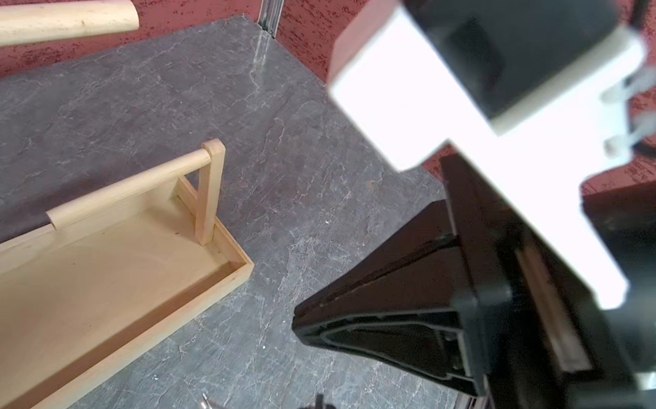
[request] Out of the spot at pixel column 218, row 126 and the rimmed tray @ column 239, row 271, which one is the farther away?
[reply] the spot at pixel column 218, row 126
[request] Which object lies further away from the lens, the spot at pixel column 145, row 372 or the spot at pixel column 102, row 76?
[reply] the spot at pixel column 102, row 76
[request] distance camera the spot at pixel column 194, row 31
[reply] 66.5 centimetres
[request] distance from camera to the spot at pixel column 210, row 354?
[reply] 35.4 centimetres
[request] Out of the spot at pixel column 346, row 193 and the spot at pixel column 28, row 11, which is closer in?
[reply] the spot at pixel column 28, row 11
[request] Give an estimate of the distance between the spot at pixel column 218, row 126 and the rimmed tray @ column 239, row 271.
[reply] 26.4 centimetres
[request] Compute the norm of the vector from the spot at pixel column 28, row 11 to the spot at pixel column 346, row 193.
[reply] 43.7 centimetres
